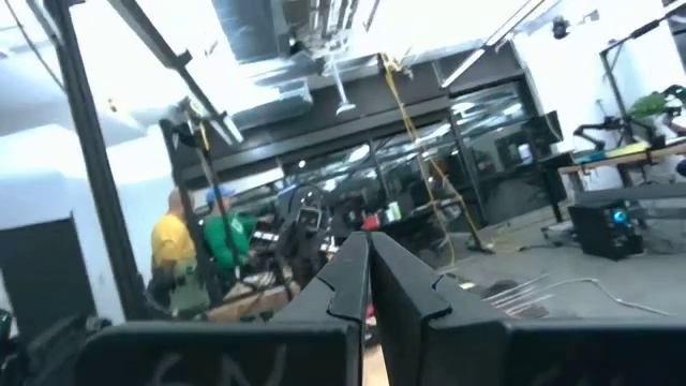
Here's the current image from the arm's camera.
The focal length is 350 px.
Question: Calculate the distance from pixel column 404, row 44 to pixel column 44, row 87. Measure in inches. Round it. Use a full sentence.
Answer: The actual distance between pixel column 404, row 44 and pixel column 44, row 87 is close to 158 inches.

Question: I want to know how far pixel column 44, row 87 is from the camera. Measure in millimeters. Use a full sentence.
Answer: Along the camera's viewing axis, pixel column 44, row 87 is 3419 millimeters out.

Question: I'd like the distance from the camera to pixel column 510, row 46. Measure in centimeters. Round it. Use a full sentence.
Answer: Looking through the camera, pixel column 510, row 46 is about 518 centimeters away.

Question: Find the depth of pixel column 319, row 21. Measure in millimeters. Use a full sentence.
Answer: Measured from the camera, pixel column 319, row 21 is 3381 millimeters away.

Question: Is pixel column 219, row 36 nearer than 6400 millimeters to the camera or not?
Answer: Yes

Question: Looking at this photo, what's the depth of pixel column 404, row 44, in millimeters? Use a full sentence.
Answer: Pixel column 404, row 44 lies at roughly 4493 millimeters from the camera.

